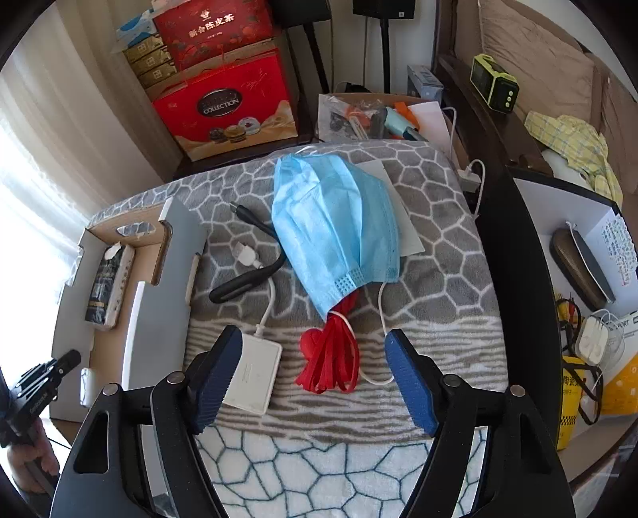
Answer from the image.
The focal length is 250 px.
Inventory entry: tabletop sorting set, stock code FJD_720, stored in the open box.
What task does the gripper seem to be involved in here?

It seems to be tidying or sorting small items on a cloth-covered table, perhaps into the open boxes beside it.

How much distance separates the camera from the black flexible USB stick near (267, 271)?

The black flexible USB stick near (267, 271) appears at a camera distance of 19.6 centimetres.

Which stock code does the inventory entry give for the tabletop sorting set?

The stock code given is FJD_720.

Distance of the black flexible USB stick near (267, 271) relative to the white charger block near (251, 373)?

The white charger block near (251, 373) and the black flexible USB stick near (267, 271) are 8.1 centimetres apart.

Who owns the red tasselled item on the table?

The photo can't tell us who owns it.

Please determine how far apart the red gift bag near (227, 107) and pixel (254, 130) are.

The 3D distance between the red gift bag near (227, 107) and pixel (254, 130) comes to 10.0 centimetres.

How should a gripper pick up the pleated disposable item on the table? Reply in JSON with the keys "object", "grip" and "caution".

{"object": "blue face mask", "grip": "pinch gently at one edge", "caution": "keep the ear loops from snagging on nearby items"}

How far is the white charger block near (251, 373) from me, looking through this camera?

From the lens, the white charger block near (251, 373) is about 15.8 centimetres away.

